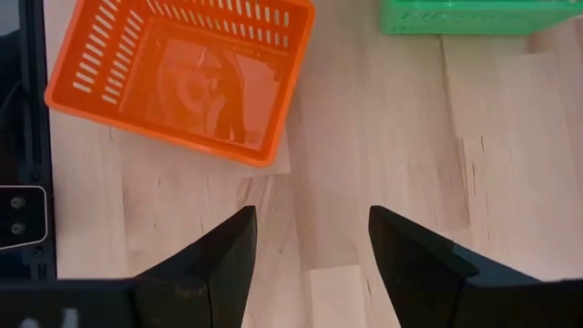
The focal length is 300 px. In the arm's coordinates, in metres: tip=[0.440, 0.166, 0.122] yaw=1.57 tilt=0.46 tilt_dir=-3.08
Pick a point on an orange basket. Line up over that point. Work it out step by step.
Orange basket: pixel (182, 82)
Spot straight below the gripper: (310, 206)
Error right in the picture ≈ -0.102 m
Error up in the picture ≈ 0.099 m
Picture right, in the arm's axes = (cos(yaw), sin(yaw)) = (cos(1.57), sin(1.57)) = (0.001, 1.000)
Picture up, in the arm's axes = (-sin(yaw), cos(yaw)) = (-1.000, 0.001)
Move = error right * picture right + error up * picture up = -0.102 * (0.001, 1.000) + 0.099 * (-1.000, 0.001) = (-0.099, -0.102) m
New position = tip + move = (0.440, 0.166) + (-0.099, -0.102) = (0.341, 0.064) m
Length of the move = sqrt((-0.099)^2 + (-0.102)^2) = 0.142 m
Lined up to begin with (within 0.02 m)? 0.142 >= 0.02, so no
